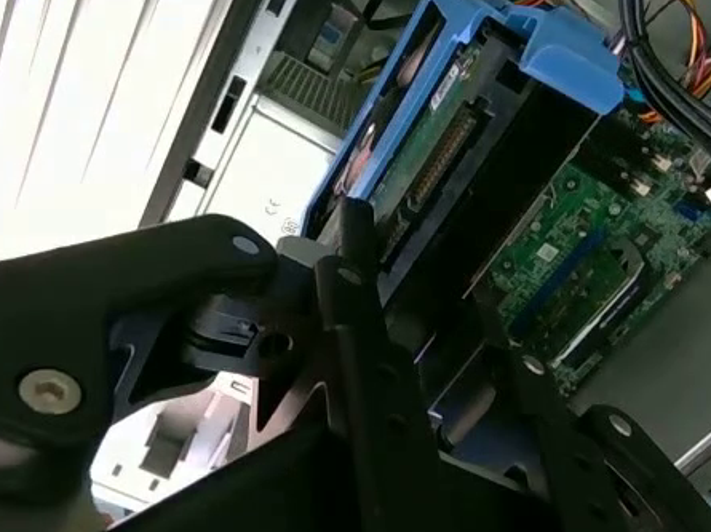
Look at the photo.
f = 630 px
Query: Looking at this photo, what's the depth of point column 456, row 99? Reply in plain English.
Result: The depth of point column 456, row 99 is 13.9 centimetres.
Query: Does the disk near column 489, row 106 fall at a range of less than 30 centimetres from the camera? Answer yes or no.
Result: Yes.
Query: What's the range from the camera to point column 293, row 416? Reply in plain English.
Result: From where the picture was taken, point column 293, row 416 is about 9.9 centimetres away.
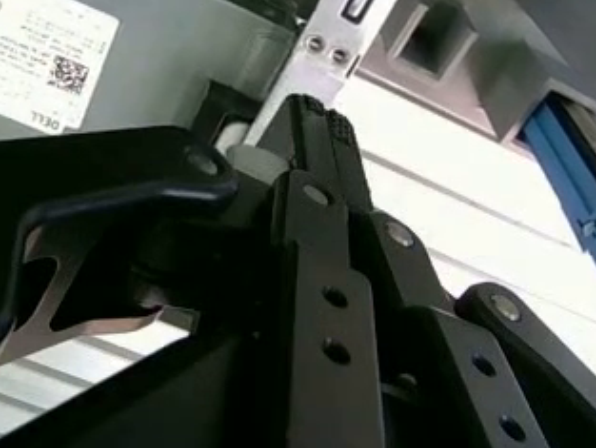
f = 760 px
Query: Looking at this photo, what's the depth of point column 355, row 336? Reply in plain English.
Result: The depth of point column 355, row 336 is 9.0 centimetres.
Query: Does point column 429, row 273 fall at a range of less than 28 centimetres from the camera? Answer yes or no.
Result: Yes.
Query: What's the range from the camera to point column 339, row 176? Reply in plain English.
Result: From where the picture was taken, point column 339, row 176 is about 13.6 centimetres away.
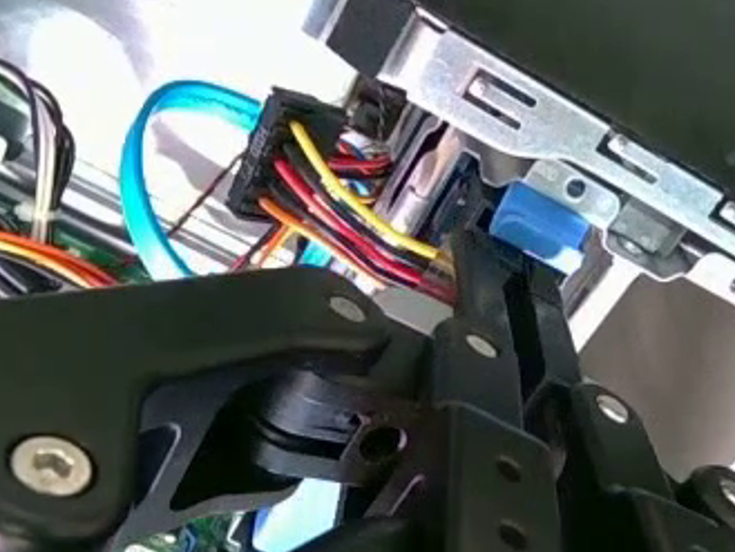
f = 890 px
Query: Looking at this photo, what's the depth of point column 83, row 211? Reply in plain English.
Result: The depth of point column 83, row 211 is 33.3 centimetres.
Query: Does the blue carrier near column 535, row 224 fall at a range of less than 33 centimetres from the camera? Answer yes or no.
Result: Yes.
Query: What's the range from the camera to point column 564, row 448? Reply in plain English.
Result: From where the picture was taken, point column 564, row 448 is about 11.8 centimetres away.
